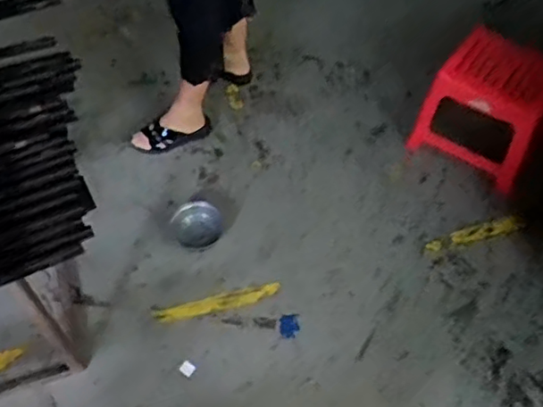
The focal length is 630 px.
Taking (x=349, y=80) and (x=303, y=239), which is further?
(x=349, y=80)

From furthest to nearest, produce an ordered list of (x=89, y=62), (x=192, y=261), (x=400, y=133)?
(x=89, y=62) > (x=400, y=133) > (x=192, y=261)

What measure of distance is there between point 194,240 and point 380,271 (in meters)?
0.45

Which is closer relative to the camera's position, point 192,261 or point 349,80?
point 192,261

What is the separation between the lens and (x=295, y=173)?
1.58m

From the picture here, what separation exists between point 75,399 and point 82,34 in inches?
45.95

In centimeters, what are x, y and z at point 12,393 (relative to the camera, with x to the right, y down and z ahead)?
(-55.9, 41.0, 133.9)

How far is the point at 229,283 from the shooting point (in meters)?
1.51

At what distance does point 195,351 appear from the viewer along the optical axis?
140.8 centimetres

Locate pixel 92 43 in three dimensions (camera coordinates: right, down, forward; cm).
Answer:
(-56.1, -50.2, 195.0)

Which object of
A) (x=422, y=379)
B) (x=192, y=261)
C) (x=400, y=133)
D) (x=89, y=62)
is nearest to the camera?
(x=422, y=379)

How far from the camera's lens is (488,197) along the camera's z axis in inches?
61.14

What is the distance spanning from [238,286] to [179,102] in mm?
515

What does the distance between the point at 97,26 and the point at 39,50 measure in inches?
31.89

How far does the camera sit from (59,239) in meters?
0.96

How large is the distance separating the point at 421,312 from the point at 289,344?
0.998ft

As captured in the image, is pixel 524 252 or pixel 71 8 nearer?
pixel 524 252

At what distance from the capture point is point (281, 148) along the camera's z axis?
5.663 ft

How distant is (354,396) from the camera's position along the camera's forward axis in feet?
4.38

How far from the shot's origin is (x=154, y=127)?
5.505ft

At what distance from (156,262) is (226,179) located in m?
0.30

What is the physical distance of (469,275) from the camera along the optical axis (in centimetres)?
143.3

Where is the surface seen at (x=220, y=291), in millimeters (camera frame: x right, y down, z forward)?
(-124, 212, 1510)
